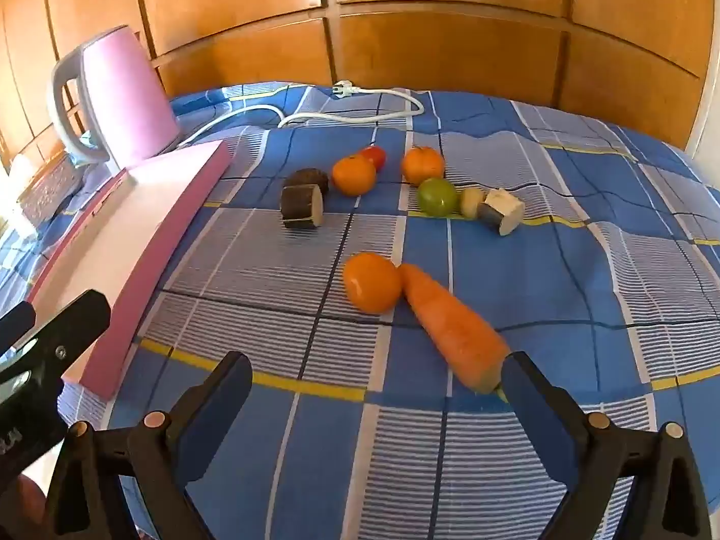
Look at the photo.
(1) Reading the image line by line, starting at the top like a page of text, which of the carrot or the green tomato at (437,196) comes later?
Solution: The carrot
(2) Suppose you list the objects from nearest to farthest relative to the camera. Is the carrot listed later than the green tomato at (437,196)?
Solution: No
